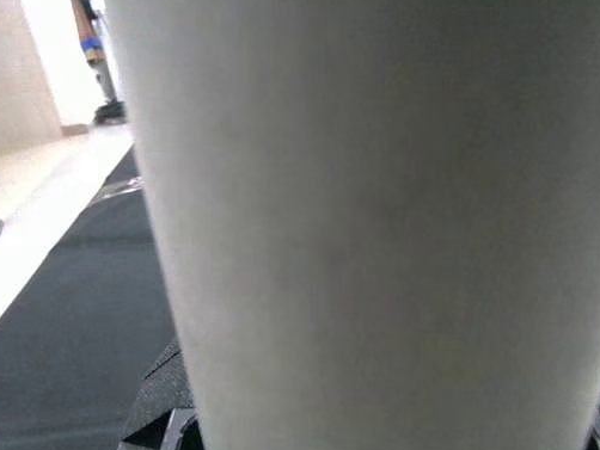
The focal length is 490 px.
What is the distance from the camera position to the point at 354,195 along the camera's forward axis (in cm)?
4.7

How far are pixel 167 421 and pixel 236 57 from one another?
0.05m

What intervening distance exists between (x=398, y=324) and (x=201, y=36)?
1.38 inches

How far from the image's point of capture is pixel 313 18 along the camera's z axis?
4.3 centimetres

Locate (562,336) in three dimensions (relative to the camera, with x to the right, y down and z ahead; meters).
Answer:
(0.029, 0.012, 0.053)

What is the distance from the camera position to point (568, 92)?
0.146 ft

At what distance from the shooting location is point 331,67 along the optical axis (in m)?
0.04

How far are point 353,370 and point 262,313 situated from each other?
12 millimetres

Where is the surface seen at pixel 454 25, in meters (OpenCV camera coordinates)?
(0.014, -0.018, 0.042)

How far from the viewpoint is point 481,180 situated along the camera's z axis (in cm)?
4.6

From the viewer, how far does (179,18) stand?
1.81 inches

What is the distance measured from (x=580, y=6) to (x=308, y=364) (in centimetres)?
4.5

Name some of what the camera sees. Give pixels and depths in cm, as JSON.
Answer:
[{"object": "leg", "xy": [386, 204], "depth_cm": 4.7}]

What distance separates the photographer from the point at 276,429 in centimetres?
6.1

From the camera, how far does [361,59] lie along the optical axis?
0.142 feet
